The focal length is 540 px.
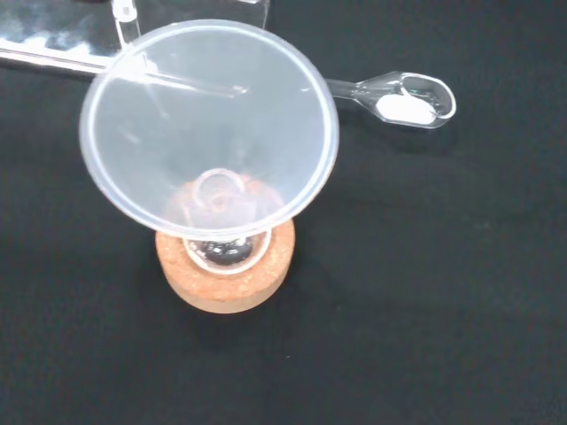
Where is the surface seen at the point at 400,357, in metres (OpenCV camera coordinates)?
(0.067, 0.085, 0.319)

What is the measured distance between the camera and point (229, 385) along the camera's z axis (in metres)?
0.30

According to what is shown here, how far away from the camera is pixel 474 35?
0.43 m

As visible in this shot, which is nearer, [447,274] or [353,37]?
[447,274]

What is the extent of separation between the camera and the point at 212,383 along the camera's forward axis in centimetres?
30.3

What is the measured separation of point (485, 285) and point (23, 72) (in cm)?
33.8

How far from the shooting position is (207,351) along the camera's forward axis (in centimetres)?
31.0

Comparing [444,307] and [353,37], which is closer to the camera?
[444,307]

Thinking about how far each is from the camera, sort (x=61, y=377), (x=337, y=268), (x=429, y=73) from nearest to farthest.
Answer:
(x=61, y=377) < (x=337, y=268) < (x=429, y=73)

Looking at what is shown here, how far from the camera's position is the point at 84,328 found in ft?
1.01

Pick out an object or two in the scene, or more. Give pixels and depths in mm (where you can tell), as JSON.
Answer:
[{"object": "cork ring", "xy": [221, 283]}, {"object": "weighing funnel", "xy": [412, 98], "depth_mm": 391}, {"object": "big funnel", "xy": [208, 134]}]

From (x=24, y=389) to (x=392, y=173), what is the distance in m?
0.26

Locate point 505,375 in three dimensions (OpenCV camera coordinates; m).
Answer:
(0.129, 0.096, 0.321)

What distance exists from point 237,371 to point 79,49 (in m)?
0.25

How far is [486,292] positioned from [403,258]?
0.180ft

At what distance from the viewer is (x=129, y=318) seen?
12.34 inches

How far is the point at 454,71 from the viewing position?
41.2 centimetres

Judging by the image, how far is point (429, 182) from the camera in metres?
0.37
